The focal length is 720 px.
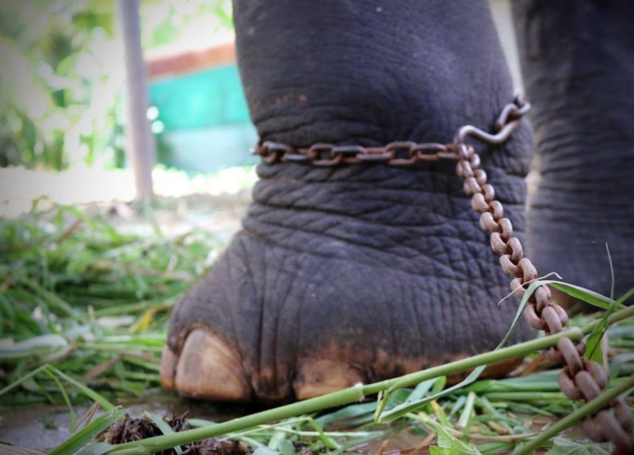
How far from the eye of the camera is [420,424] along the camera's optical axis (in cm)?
89

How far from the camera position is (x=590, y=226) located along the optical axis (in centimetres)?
153

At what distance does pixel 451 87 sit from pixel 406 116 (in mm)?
78

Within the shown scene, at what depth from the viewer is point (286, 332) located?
0.95 m

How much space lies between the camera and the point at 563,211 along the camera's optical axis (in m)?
1.61

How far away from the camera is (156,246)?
2100 mm

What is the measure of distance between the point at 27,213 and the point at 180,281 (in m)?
1.37

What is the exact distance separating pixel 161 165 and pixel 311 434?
6945 mm

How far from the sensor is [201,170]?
24.2 ft

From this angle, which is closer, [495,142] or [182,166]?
[495,142]

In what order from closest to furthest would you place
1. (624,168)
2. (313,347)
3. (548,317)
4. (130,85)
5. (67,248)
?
(548,317) < (313,347) < (624,168) < (67,248) < (130,85)

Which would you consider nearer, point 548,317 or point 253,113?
point 548,317

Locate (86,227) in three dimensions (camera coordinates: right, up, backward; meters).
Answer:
(-0.86, 0.00, -2.71)

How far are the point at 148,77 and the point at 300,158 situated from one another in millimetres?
7189

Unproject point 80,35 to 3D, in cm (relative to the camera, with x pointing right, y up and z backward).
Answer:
(-173, 141, -529)

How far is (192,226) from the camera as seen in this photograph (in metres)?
2.50

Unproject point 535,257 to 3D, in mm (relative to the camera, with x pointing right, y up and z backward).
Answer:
(465, -63, -1543)

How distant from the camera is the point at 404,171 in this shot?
1.03 m

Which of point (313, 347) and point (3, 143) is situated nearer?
point (313, 347)

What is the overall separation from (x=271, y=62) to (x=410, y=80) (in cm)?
20

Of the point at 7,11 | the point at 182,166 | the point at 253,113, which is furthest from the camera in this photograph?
the point at 182,166

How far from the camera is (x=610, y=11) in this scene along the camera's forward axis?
155cm

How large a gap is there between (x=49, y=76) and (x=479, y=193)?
15.1ft
